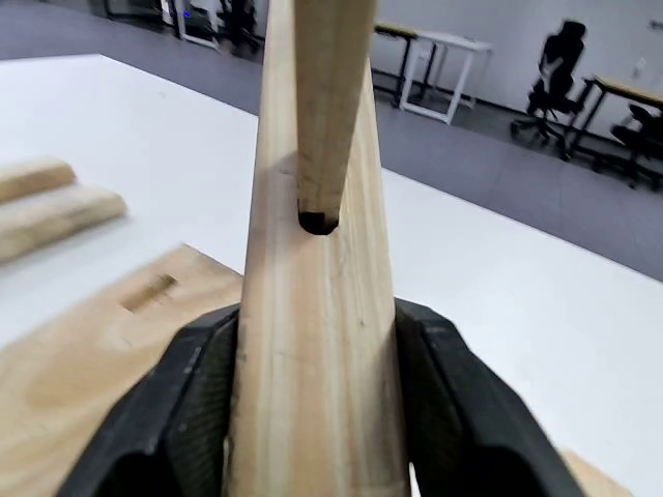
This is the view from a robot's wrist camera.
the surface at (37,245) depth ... 24 cm
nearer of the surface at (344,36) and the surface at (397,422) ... the surface at (344,36)
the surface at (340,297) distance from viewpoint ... 8 cm
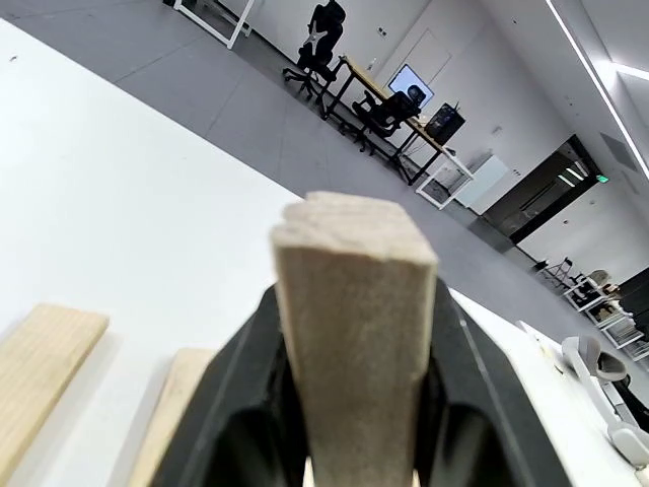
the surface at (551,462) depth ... 5 cm
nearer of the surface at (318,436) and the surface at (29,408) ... the surface at (318,436)
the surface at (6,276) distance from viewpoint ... 20 cm
